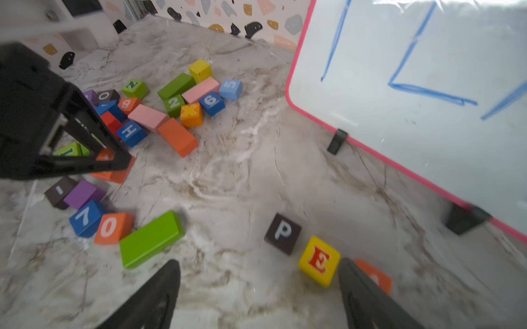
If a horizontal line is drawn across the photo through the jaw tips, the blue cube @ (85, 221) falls above it.
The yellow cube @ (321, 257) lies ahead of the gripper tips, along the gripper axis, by 54 millimetres.
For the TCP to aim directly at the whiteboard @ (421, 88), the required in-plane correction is 150 millimetres to the right and 69 millimetres up.
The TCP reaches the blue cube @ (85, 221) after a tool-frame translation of 202 millimetres to the left, 62 millimetres down and 98 millimetres forward.
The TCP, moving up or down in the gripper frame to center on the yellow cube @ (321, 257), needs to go 60 millimetres down.
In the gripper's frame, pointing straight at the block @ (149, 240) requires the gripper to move down.
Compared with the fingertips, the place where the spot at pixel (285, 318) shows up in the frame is lower.
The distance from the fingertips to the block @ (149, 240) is 156 millimetres.
